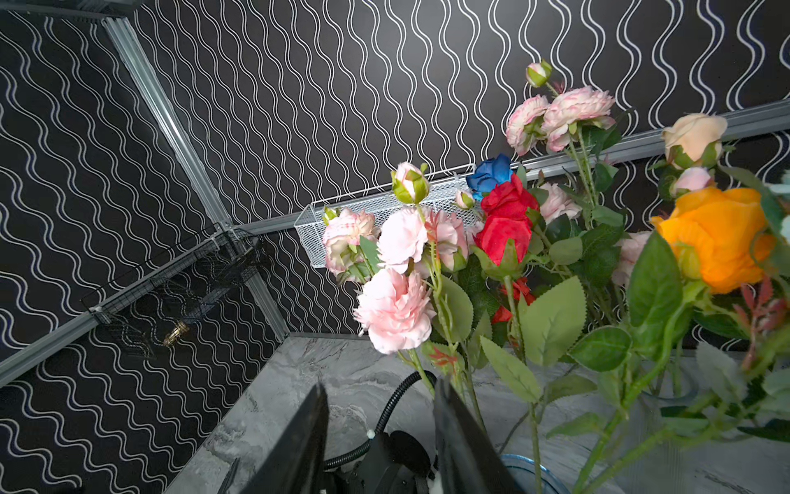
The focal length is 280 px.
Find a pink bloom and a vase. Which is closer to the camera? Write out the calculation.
Pink bloom: at (396, 313), depth ≈ 22.9 cm
Vase: at (525, 476), depth ≈ 27.7 cm
Depths: 22.9 < 27.7
Closer to the camera: pink bloom
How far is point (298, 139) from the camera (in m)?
0.681
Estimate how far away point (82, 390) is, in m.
0.570
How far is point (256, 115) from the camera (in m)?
0.691
